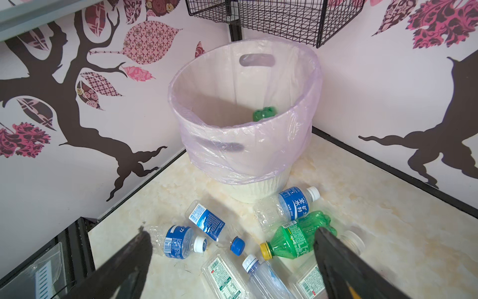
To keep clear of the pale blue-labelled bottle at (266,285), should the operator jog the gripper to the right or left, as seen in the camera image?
left
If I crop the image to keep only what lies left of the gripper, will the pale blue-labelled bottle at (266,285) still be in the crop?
no
